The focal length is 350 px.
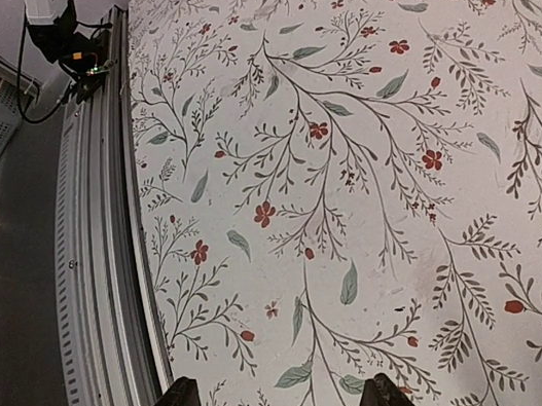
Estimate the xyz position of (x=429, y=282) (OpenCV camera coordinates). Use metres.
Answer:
(0.090, 0.044, 0.181)

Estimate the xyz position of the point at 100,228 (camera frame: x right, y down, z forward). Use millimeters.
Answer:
(-189, 27, 357)

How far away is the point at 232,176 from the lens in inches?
11.14

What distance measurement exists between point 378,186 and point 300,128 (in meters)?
0.081

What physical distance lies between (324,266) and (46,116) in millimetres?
646

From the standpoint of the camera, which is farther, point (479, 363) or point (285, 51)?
point (285, 51)

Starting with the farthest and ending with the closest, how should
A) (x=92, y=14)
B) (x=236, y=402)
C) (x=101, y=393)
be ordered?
(x=92, y=14), (x=101, y=393), (x=236, y=402)

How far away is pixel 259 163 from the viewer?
0.894 ft

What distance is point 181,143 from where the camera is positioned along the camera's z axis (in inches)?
13.08

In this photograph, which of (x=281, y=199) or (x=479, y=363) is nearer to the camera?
(x=479, y=363)

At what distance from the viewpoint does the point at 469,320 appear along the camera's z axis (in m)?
0.162

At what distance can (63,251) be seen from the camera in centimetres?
38.5

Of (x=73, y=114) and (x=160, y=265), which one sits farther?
(x=73, y=114)

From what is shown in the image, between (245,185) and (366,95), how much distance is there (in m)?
0.116

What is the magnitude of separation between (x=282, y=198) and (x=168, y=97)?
8.42 inches

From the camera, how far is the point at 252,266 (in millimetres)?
244

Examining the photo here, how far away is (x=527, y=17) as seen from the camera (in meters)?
0.195

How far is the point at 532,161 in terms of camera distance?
6.68 inches

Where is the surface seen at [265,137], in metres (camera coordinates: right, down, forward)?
(-0.004, -0.053, 0.279)

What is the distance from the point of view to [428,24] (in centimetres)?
23.9

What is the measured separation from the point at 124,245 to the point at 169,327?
0.355 feet

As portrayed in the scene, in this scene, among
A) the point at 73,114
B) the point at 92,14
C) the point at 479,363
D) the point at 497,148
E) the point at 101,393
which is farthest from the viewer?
the point at 92,14

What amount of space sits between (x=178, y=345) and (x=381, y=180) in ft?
0.636
